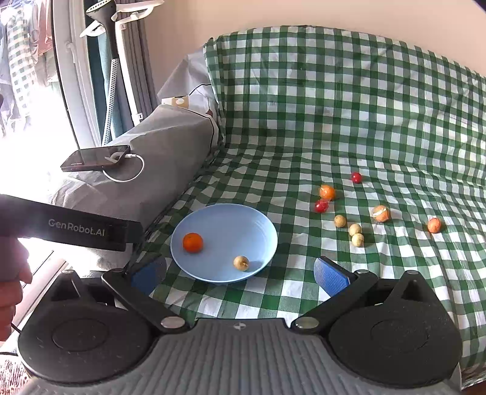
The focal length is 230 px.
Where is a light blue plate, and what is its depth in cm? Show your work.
Location: (231, 231)
Endpoints: (170, 243), (277, 243)
Apparent span = 277 - 170 = 107 px
True span ~ 19.1 cm
Distance from the camera = focal length * true span / apparent span = 230 * 19.1 / 107 = 41.1 cm
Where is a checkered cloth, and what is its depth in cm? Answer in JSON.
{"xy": [316, 106], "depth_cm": 63.1}
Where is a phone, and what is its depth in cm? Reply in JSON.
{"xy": [90, 158], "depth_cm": 37.5}
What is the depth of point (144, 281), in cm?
9.7
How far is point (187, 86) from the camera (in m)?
0.734
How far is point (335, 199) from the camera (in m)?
0.510
